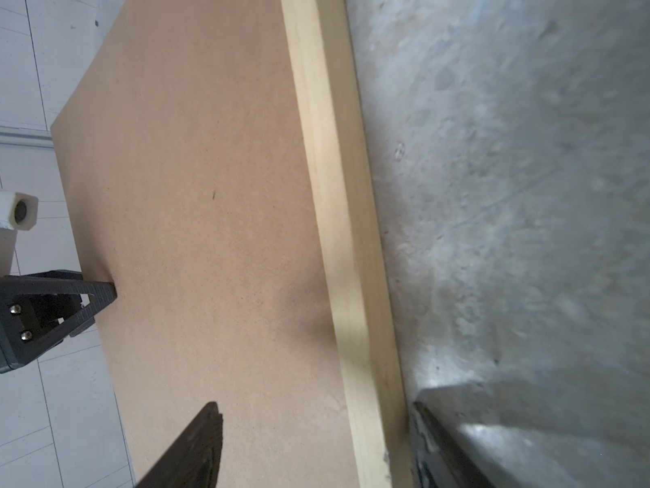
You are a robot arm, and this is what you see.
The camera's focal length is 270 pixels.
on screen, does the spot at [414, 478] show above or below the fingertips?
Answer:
Below.
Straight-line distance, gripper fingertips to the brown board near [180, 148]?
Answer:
15.5 cm.
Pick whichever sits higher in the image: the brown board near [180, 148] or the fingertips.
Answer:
The brown board near [180, 148].
